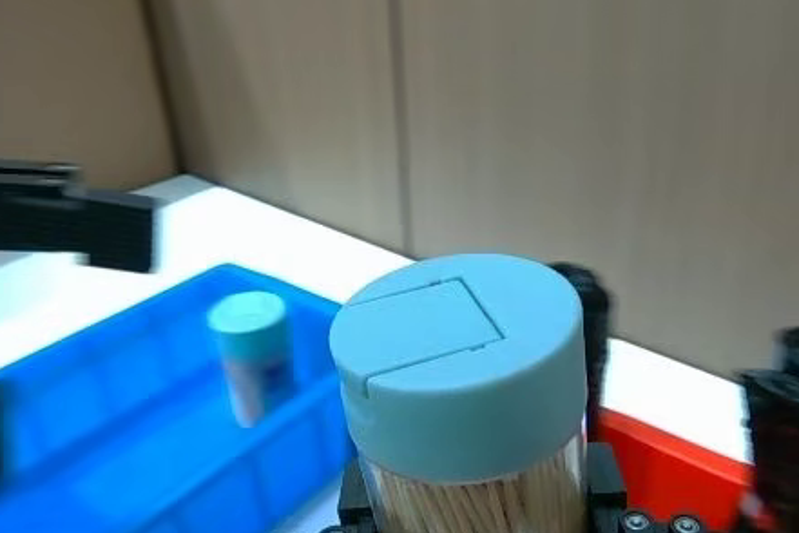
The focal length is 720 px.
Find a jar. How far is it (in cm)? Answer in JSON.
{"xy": [457, 352], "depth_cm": 11.5}
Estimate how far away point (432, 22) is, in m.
0.566
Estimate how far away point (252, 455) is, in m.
0.367
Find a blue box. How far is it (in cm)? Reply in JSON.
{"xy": [134, 490], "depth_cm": 42.8}
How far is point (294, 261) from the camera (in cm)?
68.8
